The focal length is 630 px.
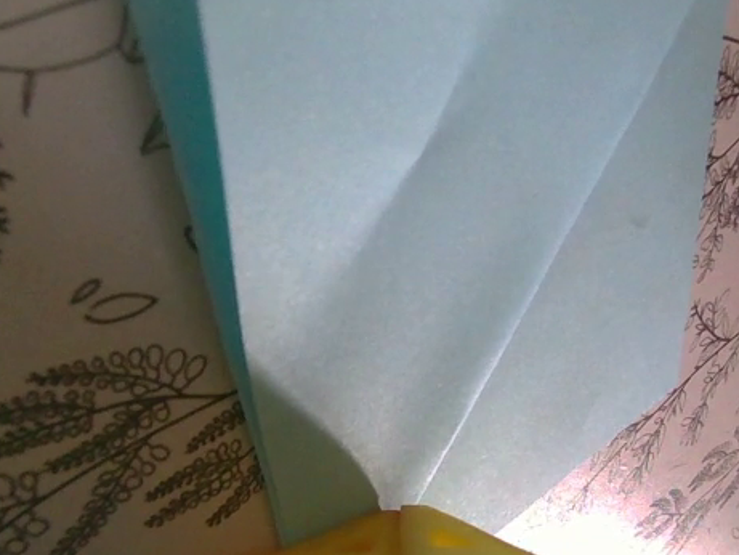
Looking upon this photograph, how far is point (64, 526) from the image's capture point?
60mm

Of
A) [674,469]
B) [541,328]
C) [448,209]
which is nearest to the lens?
[448,209]

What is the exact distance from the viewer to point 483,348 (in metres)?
0.092

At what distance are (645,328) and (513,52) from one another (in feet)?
0.225

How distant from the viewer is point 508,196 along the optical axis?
8.5 cm

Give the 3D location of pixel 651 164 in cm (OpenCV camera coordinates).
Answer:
(4.8, -1.9, 10.5)

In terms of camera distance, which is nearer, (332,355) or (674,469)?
(332,355)

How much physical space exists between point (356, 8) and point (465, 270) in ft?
0.118

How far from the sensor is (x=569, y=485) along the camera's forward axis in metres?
0.123

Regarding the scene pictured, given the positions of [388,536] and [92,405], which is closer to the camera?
[92,405]

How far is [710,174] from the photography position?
119 mm

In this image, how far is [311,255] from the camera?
0.068 m

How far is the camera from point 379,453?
0.085 metres

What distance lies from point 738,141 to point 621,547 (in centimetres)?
9.9

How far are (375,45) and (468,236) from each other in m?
0.028

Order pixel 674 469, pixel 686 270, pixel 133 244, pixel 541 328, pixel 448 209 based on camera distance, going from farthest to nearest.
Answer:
pixel 674 469 → pixel 686 270 → pixel 541 328 → pixel 448 209 → pixel 133 244

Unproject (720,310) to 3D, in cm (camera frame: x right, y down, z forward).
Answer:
(8.2, 0.8, 14.2)

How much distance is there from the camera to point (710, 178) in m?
0.119

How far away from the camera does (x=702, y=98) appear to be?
0.108m

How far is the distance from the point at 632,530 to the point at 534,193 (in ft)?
0.354

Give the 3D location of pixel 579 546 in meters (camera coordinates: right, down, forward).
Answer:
(0.047, 0.060, 0.135)

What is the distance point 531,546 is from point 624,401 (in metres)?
0.035
